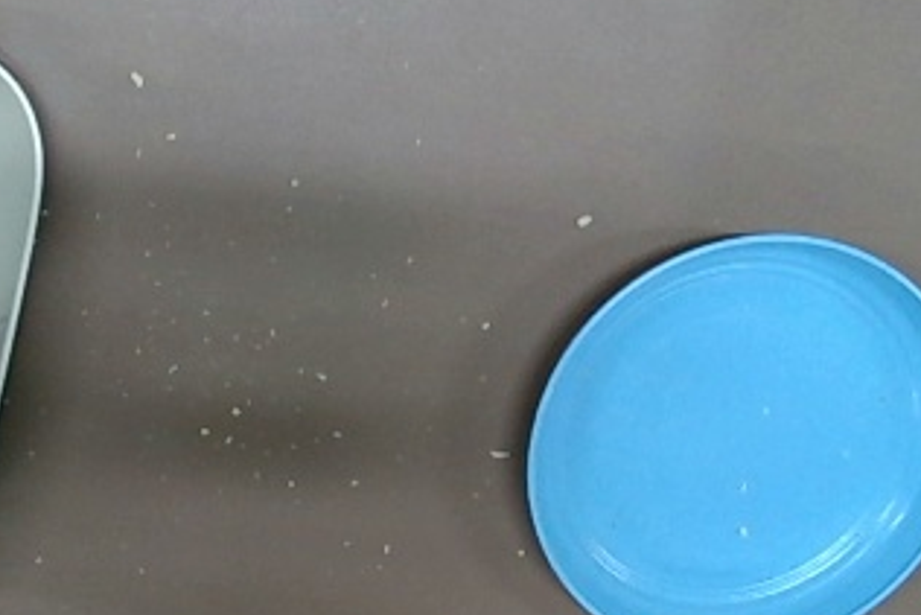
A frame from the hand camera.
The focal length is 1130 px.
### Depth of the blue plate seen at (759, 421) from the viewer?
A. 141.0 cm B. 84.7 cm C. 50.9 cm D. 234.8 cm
C.

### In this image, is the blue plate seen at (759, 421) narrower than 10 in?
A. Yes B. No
A.

